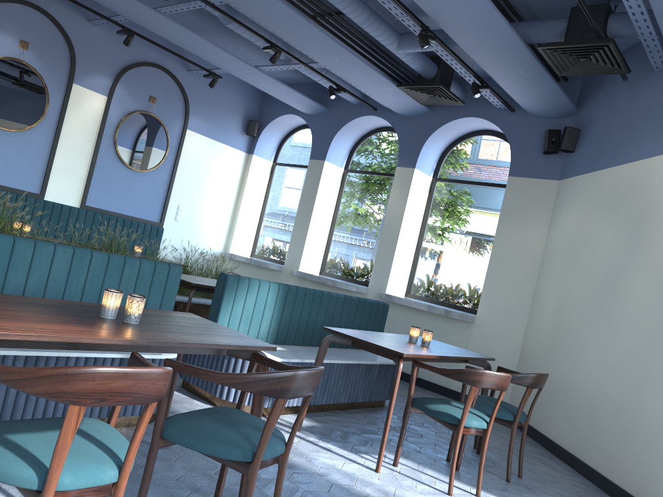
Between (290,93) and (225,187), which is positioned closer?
(290,93)

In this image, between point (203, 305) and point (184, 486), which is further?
point (203, 305)

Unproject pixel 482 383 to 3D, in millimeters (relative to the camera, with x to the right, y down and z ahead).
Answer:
(913, 819, 3481)

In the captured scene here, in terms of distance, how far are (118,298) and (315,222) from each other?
627 cm

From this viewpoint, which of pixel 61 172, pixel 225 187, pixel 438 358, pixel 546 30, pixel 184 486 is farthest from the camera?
pixel 225 187

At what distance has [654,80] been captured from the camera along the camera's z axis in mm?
4996

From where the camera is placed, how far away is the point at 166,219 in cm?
866

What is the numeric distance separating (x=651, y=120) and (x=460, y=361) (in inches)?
104

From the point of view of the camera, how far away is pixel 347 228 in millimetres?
8726

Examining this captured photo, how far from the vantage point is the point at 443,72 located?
22.0 feet

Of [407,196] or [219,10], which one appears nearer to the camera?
[219,10]

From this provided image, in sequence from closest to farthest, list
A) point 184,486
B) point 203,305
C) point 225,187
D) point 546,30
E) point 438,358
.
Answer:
point 184,486, point 438,358, point 546,30, point 203,305, point 225,187

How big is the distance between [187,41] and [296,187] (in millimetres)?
3255

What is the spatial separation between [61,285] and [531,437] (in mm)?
4480

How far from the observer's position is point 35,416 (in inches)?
113

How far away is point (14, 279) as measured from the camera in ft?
10.1

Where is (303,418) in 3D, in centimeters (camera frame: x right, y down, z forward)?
(-19, 120, 405)

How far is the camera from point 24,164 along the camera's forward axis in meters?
7.03

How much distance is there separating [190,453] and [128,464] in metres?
1.55

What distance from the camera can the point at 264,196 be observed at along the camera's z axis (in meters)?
9.95

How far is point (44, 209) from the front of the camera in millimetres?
7219

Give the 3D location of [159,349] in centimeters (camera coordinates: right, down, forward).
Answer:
(-72, 42, 241)

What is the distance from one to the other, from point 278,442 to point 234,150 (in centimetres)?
764
